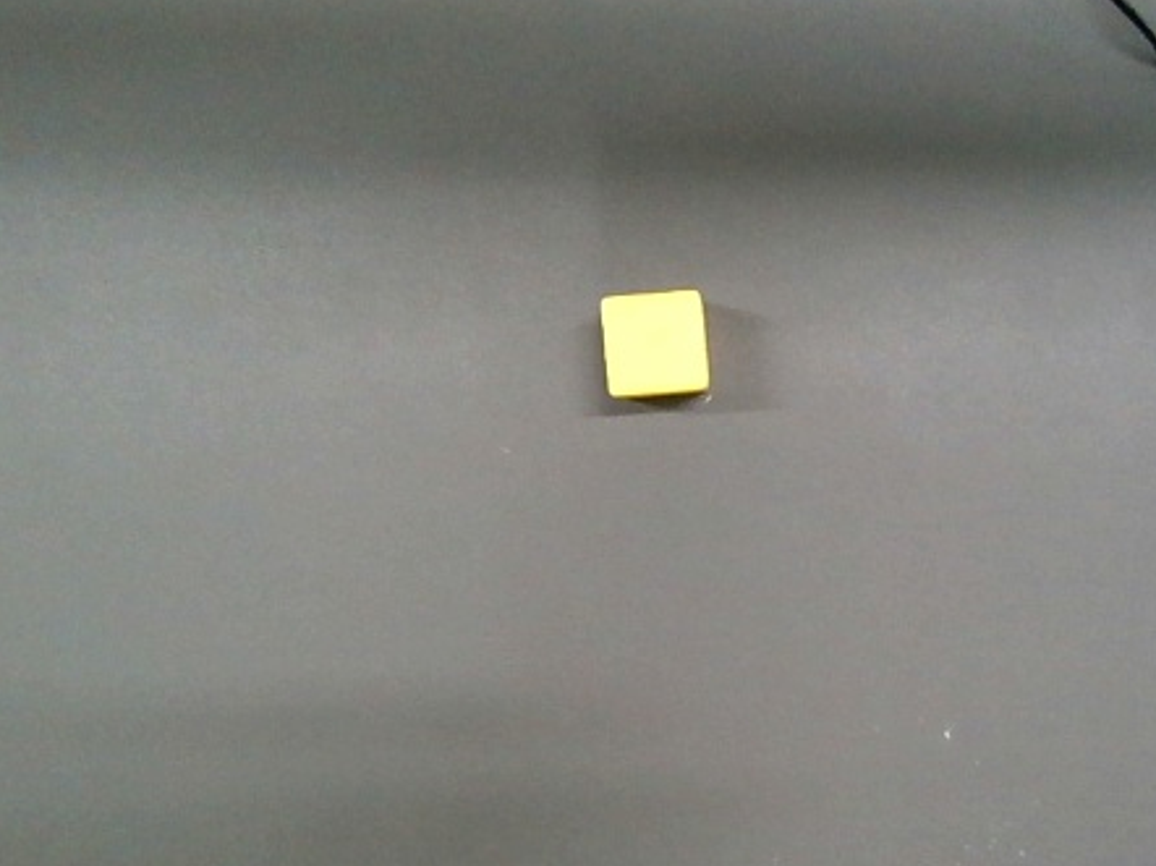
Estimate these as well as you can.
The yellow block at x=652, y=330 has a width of 5 cm.
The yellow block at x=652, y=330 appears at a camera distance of 51 cm.
